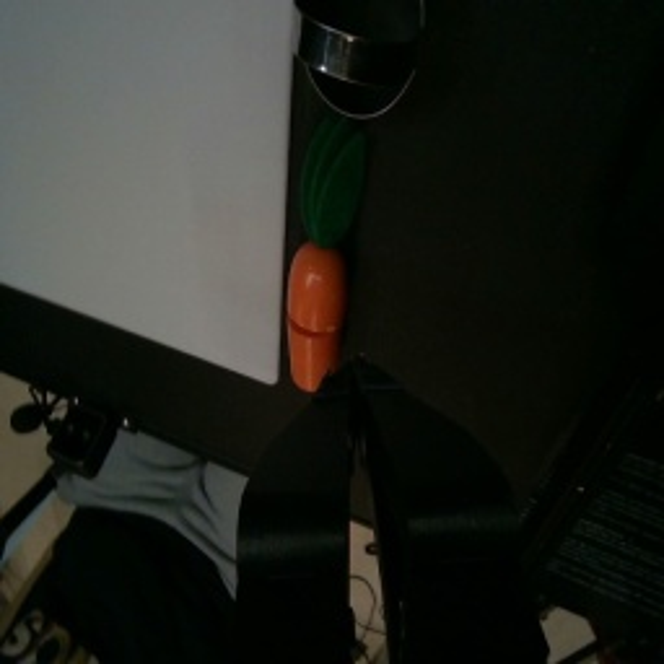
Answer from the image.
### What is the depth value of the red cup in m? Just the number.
no red cup in view

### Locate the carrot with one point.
<315, 315>

